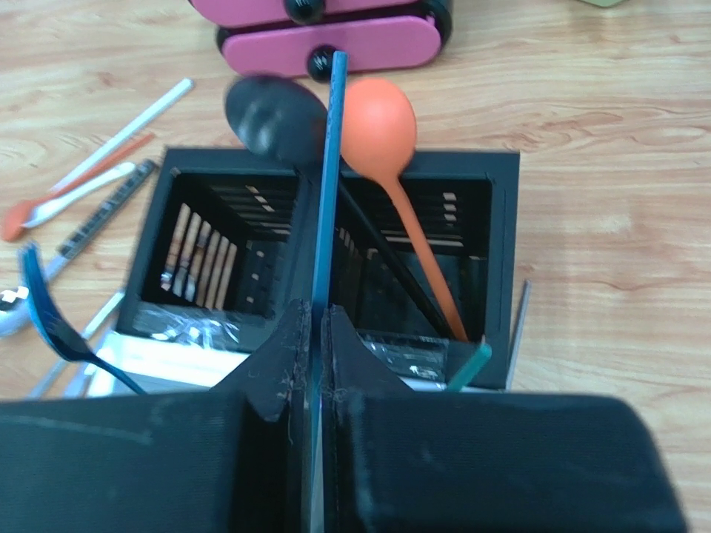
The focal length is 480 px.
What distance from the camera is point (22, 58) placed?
519mm

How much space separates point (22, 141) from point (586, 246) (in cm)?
54.0

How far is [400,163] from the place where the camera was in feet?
0.715

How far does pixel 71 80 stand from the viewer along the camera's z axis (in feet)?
1.607

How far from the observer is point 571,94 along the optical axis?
372 millimetres

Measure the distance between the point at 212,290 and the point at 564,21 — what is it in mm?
349

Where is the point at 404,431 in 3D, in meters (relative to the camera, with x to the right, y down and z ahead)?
(0.003, 0.011, 0.033)

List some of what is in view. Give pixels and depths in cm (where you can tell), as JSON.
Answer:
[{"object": "thin blue chopstick", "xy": [332, 166]}, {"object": "black spoon", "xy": [272, 109], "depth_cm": 21.7}, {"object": "orange spoon", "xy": [383, 118], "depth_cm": 20.8}]

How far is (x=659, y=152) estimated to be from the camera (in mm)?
345

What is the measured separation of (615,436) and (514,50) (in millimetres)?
420

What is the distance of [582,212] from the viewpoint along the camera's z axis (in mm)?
341

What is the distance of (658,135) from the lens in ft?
1.143

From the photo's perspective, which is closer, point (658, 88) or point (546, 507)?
point (546, 507)

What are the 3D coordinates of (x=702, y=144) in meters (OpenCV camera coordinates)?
(0.236, -0.083, 0.341)

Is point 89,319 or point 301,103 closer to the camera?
point 301,103

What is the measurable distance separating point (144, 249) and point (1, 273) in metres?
0.285

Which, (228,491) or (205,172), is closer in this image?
(228,491)

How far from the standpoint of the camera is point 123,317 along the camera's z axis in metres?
0.232
